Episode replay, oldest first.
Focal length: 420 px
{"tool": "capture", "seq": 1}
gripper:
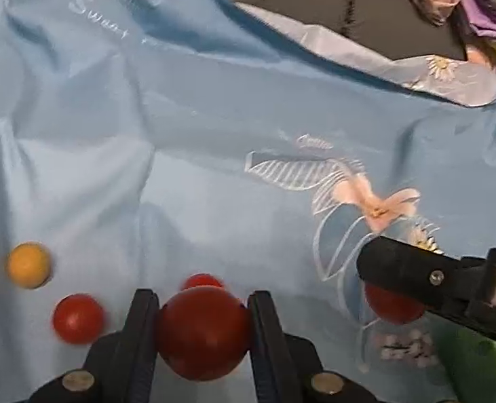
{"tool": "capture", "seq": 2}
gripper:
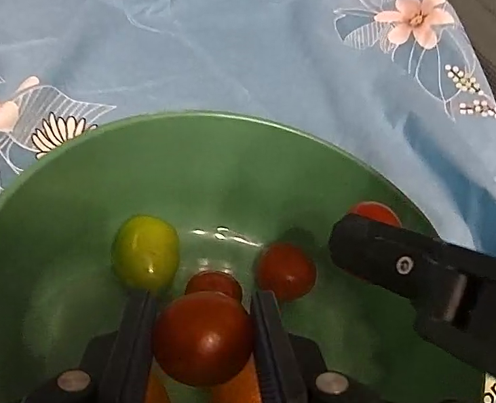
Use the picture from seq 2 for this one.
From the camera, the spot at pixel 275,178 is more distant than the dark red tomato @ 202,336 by 11.9 centimeters.
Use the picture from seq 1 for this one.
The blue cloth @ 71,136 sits 28.4 centimeters from the camera.
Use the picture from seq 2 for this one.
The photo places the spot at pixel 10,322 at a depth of 14.7 centimeters.
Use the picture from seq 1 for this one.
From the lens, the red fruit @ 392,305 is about 14.5 centimeters away.
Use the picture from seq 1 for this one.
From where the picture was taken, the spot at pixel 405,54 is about 63.8 centimeters away.
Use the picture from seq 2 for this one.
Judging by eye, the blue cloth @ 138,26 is 38.8 centimeters from the camera.
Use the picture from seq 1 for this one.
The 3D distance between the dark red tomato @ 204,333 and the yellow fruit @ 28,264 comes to 14.8 centimeters.
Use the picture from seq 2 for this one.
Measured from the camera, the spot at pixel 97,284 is 20.1 centimeters away.
